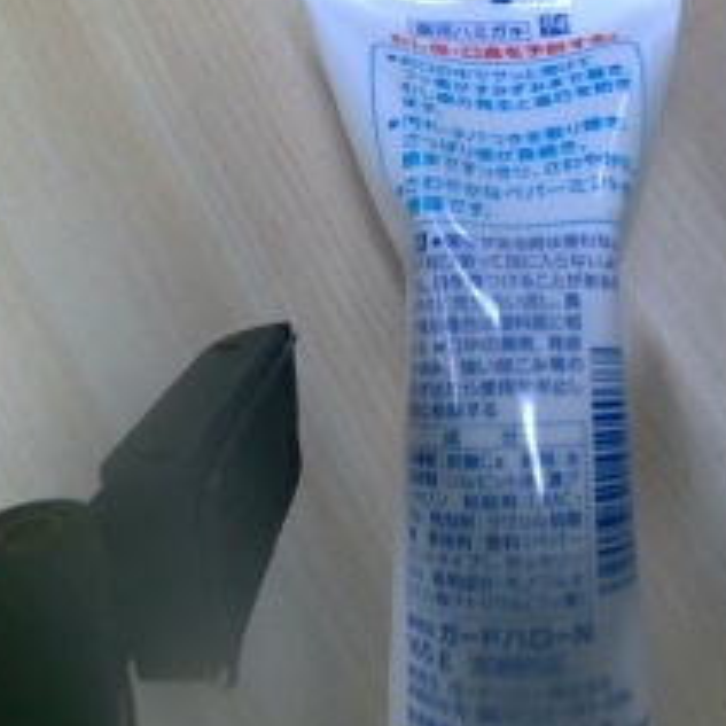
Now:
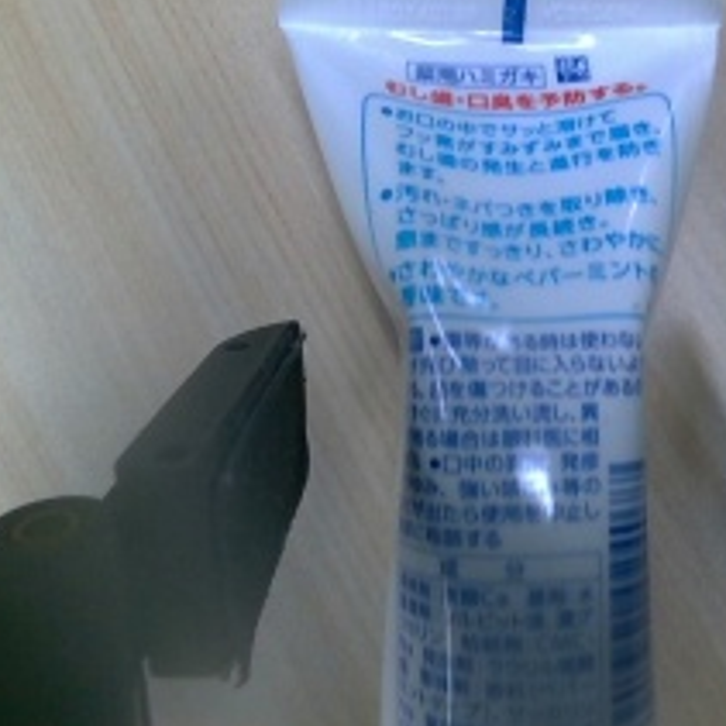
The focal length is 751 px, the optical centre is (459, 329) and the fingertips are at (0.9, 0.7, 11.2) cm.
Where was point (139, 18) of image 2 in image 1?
out of view
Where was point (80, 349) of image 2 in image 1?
[115, 289]
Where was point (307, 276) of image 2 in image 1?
[318, 218]
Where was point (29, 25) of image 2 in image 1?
[69, 1]
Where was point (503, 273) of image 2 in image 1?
[495, 189]
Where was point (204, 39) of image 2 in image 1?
[226, 11]
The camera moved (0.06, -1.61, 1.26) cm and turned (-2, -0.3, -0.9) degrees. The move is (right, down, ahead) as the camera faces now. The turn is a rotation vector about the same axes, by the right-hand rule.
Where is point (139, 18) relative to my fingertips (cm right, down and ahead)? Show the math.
In image 1: out of view, so can't triangulate
Depth by eye ≈ 12.1 cm
Right of the camera = (x - centre x) · depth / focal length = (139 - 459) · 12.1 / 751 = -5.2 cm
Down from the camera = (y - centre y) · depth / focal length = (18 - 329) · 12.1 / 751 = -5.0 cm
Offset = (right, down, depth) - fingertips = (-5.2, -5.0, 12.1) - (0.9, 0.7, 11.2) = (-6.1, -5.7, 0.9) cm
Would the fingertips close on that exact spot? no
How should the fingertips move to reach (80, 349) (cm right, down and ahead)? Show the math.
In image 1: (115, 289)
Lens distortion: small
Corrected for the turn = (115, 289) rotated by (2, 0.3, 0.9) degrees = (120, 257)
Parallax in y = 257 - 349 = -92 px
Pixels from centre = 257 - 329 = -72 px
Depth = (focal length · move down - pixels from centre · move ahead) / parallax = (751 · (-1.61) - (-72) · 1.26) / (-92) = (-1209.11 - (-90.72)) / (-92) = -1118.39 / (-92) = 12.2 cm
Right of the camera = (x - centre x) · depth / focal length = (80 - 459) · 12.2 / 751 = -6.2 cm
Down from the camera = (y - centre y) · depth / focal length = (349 - 329) · 12.2 / 751 = 0.3 cm
Offset = (right, down, depth) - fingertips = (-6.2, 0.3, 12.2) - (0.9, 0.7, 11.2) = (-7.1, -0.4, 1.0) cm
Would the fingertips close on that exact spot? no
